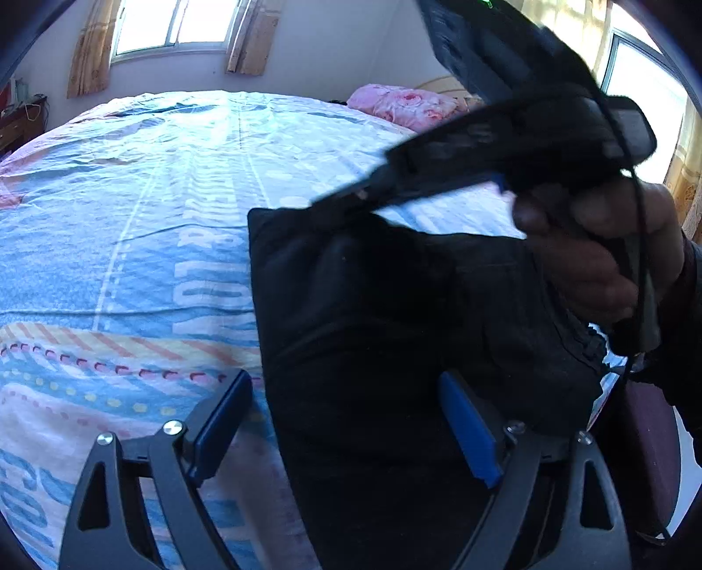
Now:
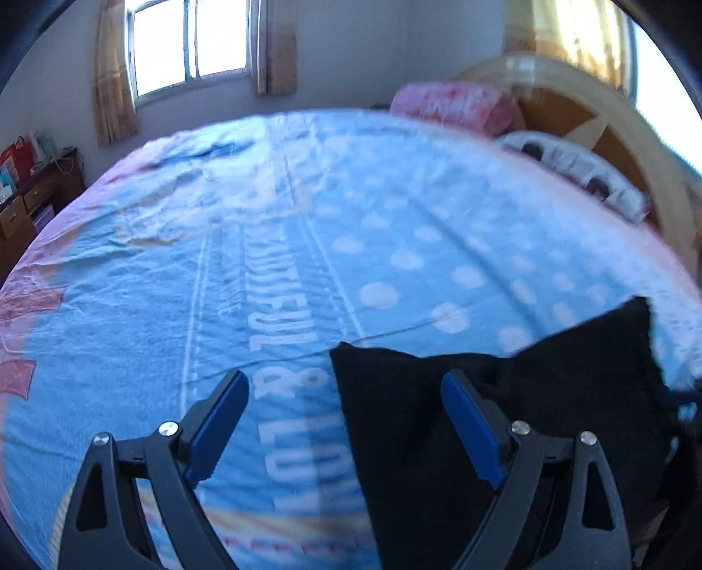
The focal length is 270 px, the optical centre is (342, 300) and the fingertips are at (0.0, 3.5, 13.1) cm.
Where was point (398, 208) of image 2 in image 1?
[328, 161]
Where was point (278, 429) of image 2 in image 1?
[192, 266]
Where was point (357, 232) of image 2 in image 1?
[289, 169]
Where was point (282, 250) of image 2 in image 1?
[224, 171]
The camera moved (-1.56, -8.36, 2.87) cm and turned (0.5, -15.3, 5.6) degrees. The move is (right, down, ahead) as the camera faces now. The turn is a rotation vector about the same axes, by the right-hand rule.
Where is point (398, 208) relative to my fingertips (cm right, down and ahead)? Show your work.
Same point in image 1: (328, 161)
Lens distortion: too large to triangulate
Depth: about 31.6 cm
Right of the camera: about 6.9 cm
Down from the camera: about -11.5 cm
From the fingertips = (right, down, depth) - fingertips = (6.9, -11.5, 31.6) - (0.0, 3.5, 13.1) = (6.9, -15.0, 18.5) cm
Between the fingers? no
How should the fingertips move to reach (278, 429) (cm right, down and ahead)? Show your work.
Same point in image 1: (192, 266)
Lens distortion: too large to triangulate
Depth: about 13.6 cm
Right of the camera: about -3.6 cm
Down from the camera: about 7.3 cm
From the fingertips = (right, down, depth) - fingertips = (-3.6, 7.3, 13.6) - (0.0, 3.5, 13.1) = (-3.6, 3.8, 0.5) cm
Between the fingers? no
